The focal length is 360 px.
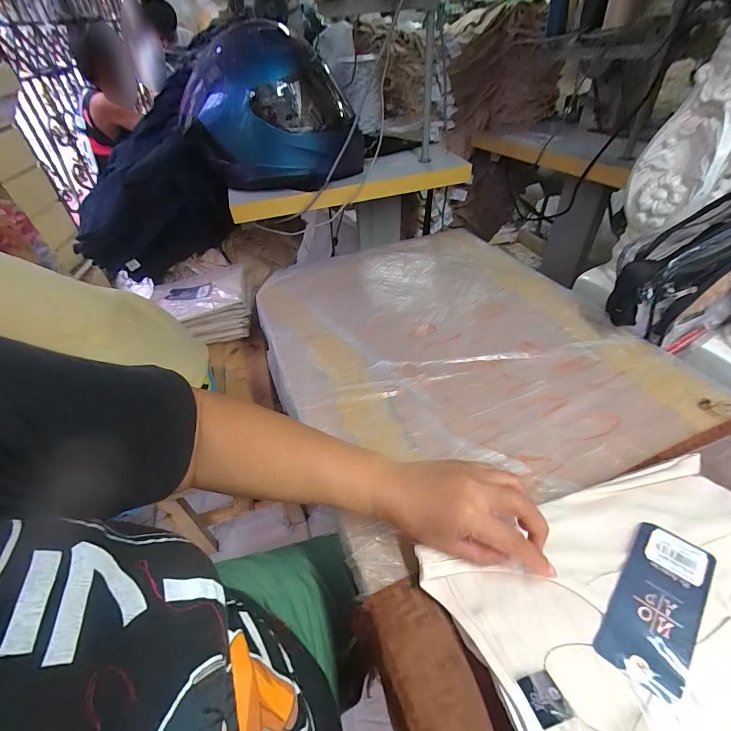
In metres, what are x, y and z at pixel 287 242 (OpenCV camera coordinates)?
(-0.232, -0.363, 1.067)

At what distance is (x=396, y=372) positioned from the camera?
498 mm

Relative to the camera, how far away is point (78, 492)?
176 millimetres

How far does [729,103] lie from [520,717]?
2.191ft

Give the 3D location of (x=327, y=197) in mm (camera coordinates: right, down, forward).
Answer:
(-79, -348, 751)

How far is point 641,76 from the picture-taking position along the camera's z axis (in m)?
0.853

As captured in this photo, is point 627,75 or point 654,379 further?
point 627,75

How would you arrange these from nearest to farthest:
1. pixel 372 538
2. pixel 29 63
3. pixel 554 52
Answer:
1. pixel 372 538
2. pixel 554 52
3. pixel 29 63

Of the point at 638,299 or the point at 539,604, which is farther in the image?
the point at 638,299

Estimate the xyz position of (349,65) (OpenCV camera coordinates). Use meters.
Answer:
(-0.041, -0.742, 0.905)

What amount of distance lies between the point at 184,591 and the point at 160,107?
46.29 inches

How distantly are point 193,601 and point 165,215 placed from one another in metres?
0.995

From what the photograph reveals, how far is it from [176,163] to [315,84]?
1.195 ft

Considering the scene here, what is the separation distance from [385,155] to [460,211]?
52.5 cm

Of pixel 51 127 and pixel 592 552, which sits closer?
pixel 592 552

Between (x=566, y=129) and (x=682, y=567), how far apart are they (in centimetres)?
121.4

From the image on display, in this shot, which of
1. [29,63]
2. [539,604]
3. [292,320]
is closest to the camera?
[539,604]

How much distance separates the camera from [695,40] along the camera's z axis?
2.832ft

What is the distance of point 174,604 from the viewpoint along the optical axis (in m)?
0.179

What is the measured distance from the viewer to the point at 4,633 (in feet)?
0.425

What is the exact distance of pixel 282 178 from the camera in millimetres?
724

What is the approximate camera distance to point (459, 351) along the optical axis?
533mm

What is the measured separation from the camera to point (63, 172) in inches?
76.70
